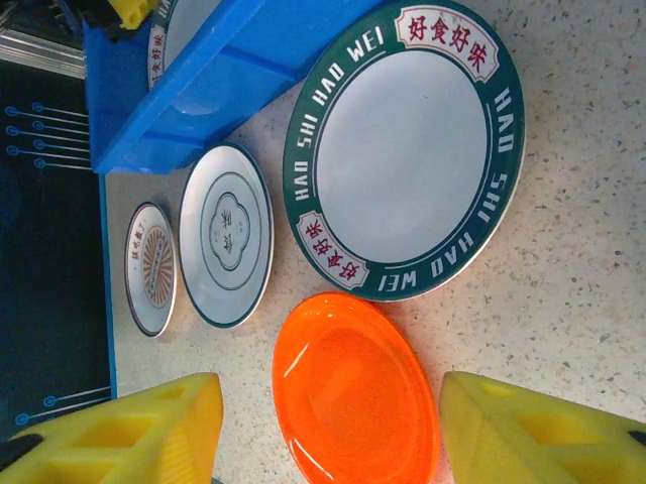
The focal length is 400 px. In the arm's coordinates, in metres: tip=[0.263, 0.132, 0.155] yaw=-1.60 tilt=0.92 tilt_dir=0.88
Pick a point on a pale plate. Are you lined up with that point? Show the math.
Pale plate: at (225, 217)
Spot straight below the gripper: (542, 323)
Error right in the image ≈ -0.289 m
Error up in the image ≈ 0.080 m
Image right, in the arm's axes = (cos(yaw), sin(yaw)) = (cos(-1.60), sin(-1.60)) = (-0.029, -1.000)
Image up, in the arm's axes = (-sin(yaw), cos(yaw)) = (1.000, -0.029)
Move = error right × image right + error up × image up = -0.289 × (-0.029, -1.000) + 0.080 × (1.000, -0.029) = (0.088, 0.287) m
Target = tip + move = (0.263, 0.132) + (0.088, 0.287) = (0.351, 0.419) m
Length of the move = √(0.088² + 0.287²) = 0.300 m
Lined up (within 0.02 m)? 0.300 ≥ 0.02, so no
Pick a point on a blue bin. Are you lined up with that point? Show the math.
Blue bin: at (254, 47)
Spot straight below the gripper: (542, 323)
Error right in the image ≈ -0.149 m
Error up in the image ≈ 0.176 m
Image right, in the arm's axes = (cos(yaw), sin(yaw)) = (cos(-1.60), sin(-1.60)) = (-0.029, -1.000)
Image up, in the arm's axes = (-sin(yaw), cos(yaw)) = (1.000, -0.029)
Move = error right × image right + error up × image up = -0.149 × (-0.029, -1.000) + 0.176 × (1.000, -0.029) = (0.180, 0.144) m
Target = tip + move = (0.263, 0.132) + (0.180, 0.144) = (0.443, 0.276) m
Length of the move = √(0.180² + 0.144²) = 0.231 m
Lined up (within 0.02 m)? 0.231 ≥ 0.02, so no
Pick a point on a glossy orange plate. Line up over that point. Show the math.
Glossy orange plate: at (355, 405)
Spot straight below the gripper: (542, 323)
Error right in the image ≈ -0.123 m
Error up in the image ≈ -0.069 m
Image right, in the arm's axes = (cos(yaw), sin(yaw)) = (cos(-1.60), sin(-1.60)) = (-0.029, -1.000)
Image up, in the arm's axes = (-sin(yaw), cos(yaw)) = (1.000, -0.029)
Move = error right × image right + error up × image up = -0.123 × (-0.029, -1.000) + (-0.069) × (1.000, -0.029) = (-0.065, 0.125) m
Target = tip + move = (0.263, 0.132) + (-0.065, 0.125) = (0.198, 0.257) m
Length of the move = √((-0.065)² + 0.125²) = 0.141 m
Lined up before the move (within 0.02 m)? 0.141 ≥ 0.02, so no
